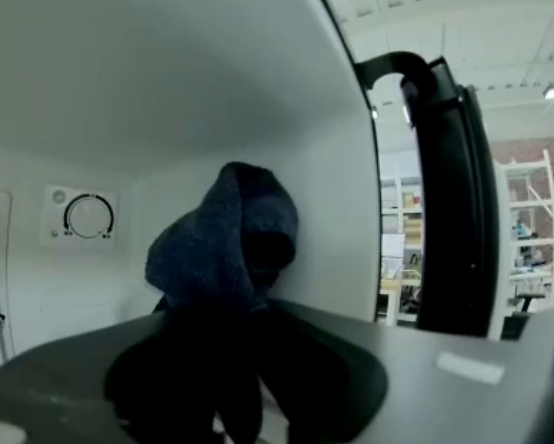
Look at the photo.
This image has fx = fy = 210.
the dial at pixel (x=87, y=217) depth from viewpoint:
0.14 m
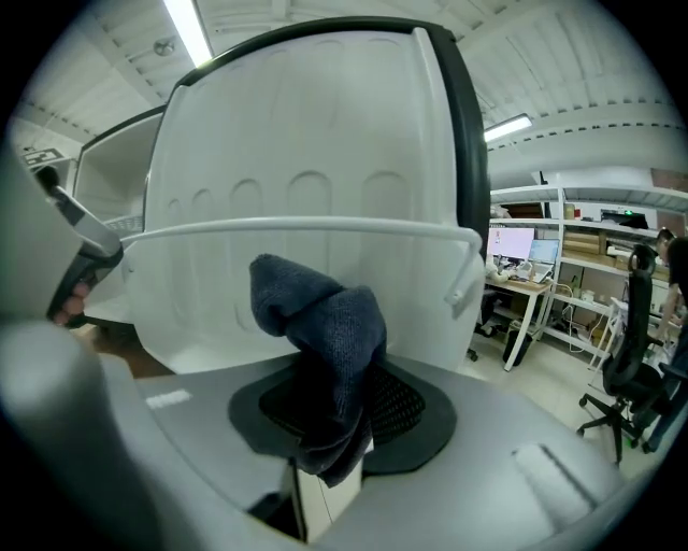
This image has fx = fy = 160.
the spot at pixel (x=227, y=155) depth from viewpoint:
0.12 m
